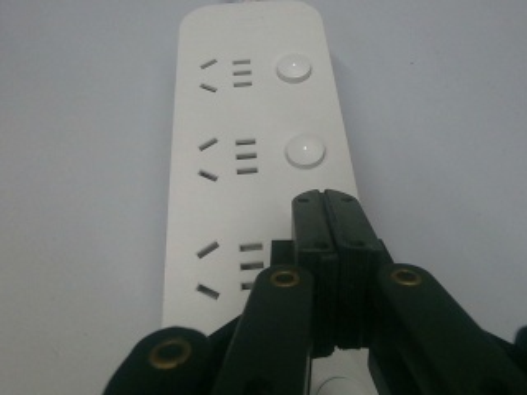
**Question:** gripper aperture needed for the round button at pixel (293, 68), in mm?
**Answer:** 14

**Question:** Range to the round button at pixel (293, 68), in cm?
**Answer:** 15.2

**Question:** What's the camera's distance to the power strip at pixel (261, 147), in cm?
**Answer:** 13.6

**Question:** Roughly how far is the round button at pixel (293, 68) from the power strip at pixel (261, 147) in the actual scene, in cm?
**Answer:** 4.1

